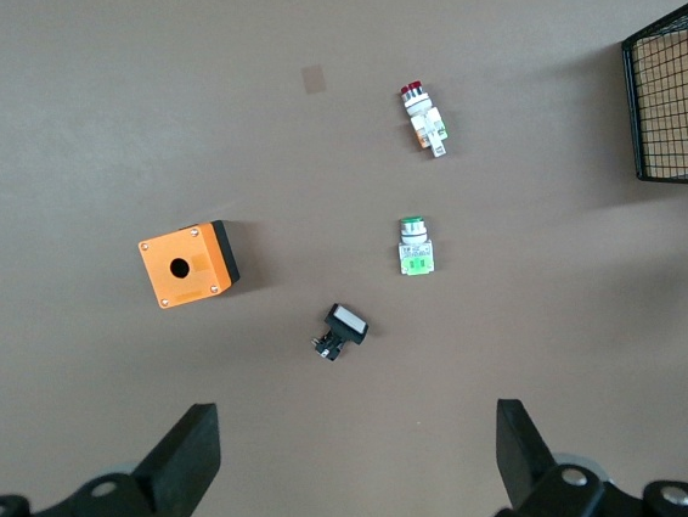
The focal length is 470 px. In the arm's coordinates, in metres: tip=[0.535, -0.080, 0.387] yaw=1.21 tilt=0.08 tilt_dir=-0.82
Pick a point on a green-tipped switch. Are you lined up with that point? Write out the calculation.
Green-tipped switch: at (416, 247)
Where the gripper would land: (393, 232)
Offset right in the picture ≈ 0.026 m
Offset up in the picture ≈ -0.014 m
Picture right, in the arm's axes = (cos(yaw), sin(yaw)) = (cos(1.21), sin(1.21)) = (0.353, 0.936)
Picture up, in the arm's axes = (-sin(yaw), cos(yaw)) = (-0.936, 0.353)
Move = offset right · picture right + offset up · picture up = 0.026 · (0.353, 0.936) + (-0.014) · (-0.936, 0.353) = (0.022, 0.019) m
Goal = tip + move = (0.535, -0.080) + (0.022, 0.019) = (0.557, -0.061) m
Length of the move = √(0.022² + 0.019²) = 0.029 m
Lined up (within 0.02 m)? 0.029 ≥ 0.02, so no
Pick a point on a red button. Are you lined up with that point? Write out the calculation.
Red button: at (423, 119)
Where the gripper would land: (393, 232)
Offset right in the picture ≈ 0.035 m
Offset up in the picture ≈ 0.125 m
Picture right, in the arm's axes = (cos(yaw), sin(yaw)) = (cos(1.21), sin(1.21)) = (0.353, 0.936)
Picture up, in the arm's axes = (-sin(yaw), cos(yaw)) = (-0.936, 0.353)
Move = offset right · picture right + offset up · picture up = 0.035 · (0.353, 0.936) + 0.125 · (-0.936, 0.353) = (-0.105, 0.077) m
Goal = tip + move = (0.535, -0.080) + (-0.105, 0.077) = (0.430, -0.003) m
Length of the move = √((-0.105)² + 0.077²) = 0.130 m
Lined up (within 0.02 m)? 0.130 ≥ 0.02, so no
